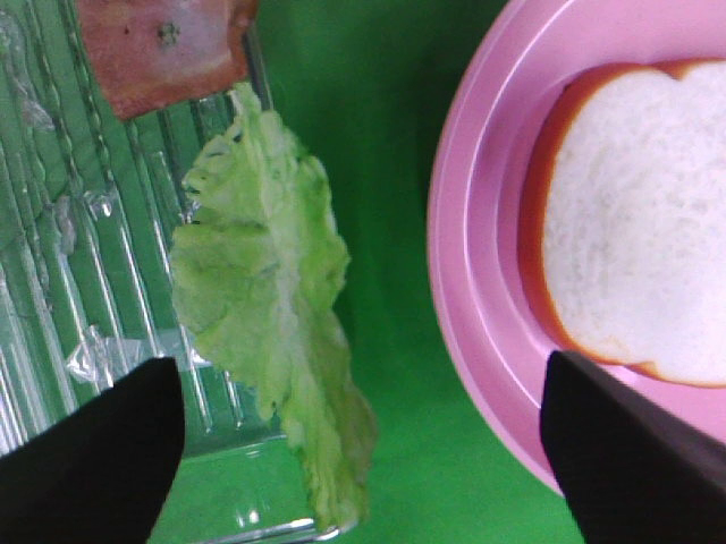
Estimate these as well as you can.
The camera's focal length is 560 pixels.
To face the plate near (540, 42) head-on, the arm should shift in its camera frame up.
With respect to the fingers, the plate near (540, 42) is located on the right.
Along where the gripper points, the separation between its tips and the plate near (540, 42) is 7.9 cm.
